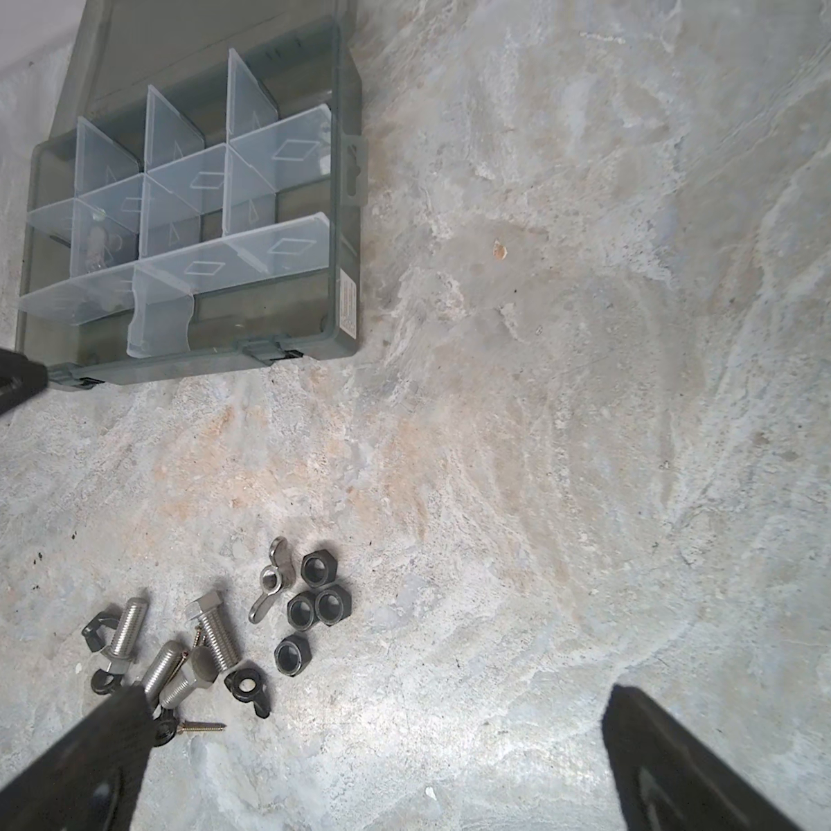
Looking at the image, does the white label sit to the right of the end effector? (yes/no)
no
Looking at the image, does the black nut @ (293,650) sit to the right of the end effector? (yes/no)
no
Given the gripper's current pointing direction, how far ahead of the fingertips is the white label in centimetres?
23.5
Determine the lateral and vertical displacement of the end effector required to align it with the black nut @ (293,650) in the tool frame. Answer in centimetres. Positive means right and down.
(-5.2, 16.7)
